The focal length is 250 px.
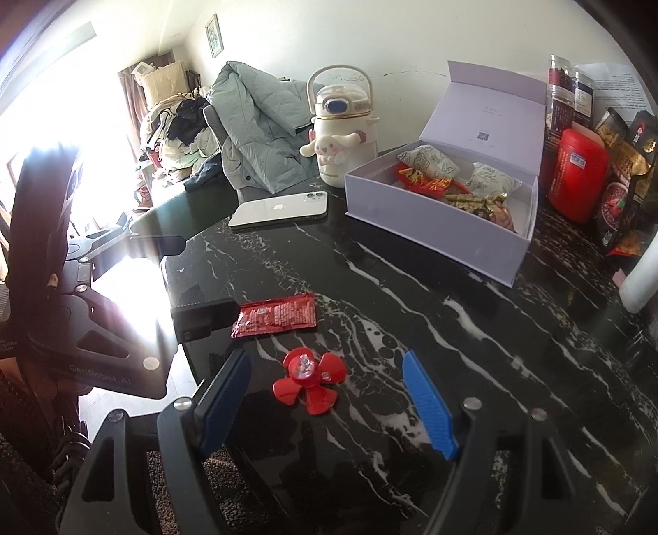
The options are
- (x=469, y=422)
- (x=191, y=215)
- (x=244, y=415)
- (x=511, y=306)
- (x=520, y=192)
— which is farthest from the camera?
(x=191, y=215)

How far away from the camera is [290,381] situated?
0.586 ft

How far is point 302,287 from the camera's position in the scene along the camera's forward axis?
252mm

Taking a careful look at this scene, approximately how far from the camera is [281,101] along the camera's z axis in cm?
71.4

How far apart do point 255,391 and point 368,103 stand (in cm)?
37.9

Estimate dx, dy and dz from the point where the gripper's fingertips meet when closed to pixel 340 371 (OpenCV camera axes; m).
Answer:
(0.009, 0.027, 0.048)

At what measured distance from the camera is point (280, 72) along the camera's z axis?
38.13 inches

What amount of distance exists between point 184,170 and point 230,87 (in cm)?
139.7

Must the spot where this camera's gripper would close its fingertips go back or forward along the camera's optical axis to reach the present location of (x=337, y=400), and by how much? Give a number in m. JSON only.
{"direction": "forward", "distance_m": 0.040}

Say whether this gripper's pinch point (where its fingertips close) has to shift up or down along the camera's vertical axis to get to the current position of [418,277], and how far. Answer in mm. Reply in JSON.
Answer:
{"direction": "up", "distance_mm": 44}

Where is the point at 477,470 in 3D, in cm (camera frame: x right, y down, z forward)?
(4.0, 4.9, 4.4)

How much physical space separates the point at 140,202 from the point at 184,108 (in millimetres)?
1280

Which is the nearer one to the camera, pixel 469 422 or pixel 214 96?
pixel 469 422

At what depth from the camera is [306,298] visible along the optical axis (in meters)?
0.233

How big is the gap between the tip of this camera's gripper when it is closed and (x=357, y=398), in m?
0.064

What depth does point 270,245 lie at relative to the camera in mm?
307

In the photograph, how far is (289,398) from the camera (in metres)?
0.170

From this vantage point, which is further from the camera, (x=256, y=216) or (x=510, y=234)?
(x=256, y=216)

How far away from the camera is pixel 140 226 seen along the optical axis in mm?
823

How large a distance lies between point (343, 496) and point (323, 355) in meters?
0.107

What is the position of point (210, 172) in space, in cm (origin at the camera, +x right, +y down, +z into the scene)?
(-48.6, -46.9, 90.1)

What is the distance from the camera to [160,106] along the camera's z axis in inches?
61.94

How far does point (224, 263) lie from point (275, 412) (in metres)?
0.199

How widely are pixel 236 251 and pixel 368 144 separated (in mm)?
237

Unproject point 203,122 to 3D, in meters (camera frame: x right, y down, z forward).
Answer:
(-1.044, -1.375, 1.627)

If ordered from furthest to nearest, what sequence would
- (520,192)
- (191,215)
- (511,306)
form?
(191,215) > (520,192) > (511,306)

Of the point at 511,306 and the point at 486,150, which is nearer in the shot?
the point at 511,306
